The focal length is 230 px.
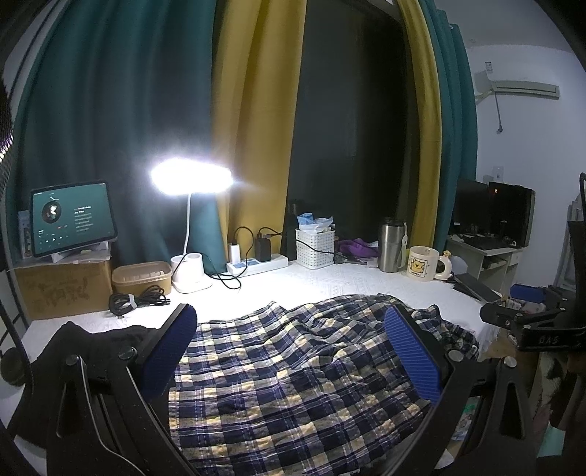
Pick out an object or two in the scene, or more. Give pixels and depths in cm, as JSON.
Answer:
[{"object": "plaid pants", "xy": [293, 377], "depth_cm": 24.1}]

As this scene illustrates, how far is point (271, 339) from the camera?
1.188 feet

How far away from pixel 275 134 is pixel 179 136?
0.270m

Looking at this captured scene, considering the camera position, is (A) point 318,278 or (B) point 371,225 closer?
(A) point 318,278

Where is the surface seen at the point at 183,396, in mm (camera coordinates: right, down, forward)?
(-133, 189, 206)

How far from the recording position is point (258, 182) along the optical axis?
0.636 meters

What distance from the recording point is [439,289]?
525 millimetres

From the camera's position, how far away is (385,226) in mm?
627

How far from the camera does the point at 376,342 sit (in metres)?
0.290

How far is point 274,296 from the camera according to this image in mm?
539

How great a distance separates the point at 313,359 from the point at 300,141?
0.691 meters

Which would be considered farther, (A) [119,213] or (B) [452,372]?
(A) [119,213]

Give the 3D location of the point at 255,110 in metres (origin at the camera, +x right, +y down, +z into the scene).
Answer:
(-0.102, -0.371, 0.551)

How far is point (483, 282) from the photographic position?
924 millimetres

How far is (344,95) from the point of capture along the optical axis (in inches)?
29.93

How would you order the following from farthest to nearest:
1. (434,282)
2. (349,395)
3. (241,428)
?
(434,282) > (349,395) > (241,428)

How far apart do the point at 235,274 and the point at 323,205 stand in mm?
415

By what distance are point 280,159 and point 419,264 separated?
0.509 meters
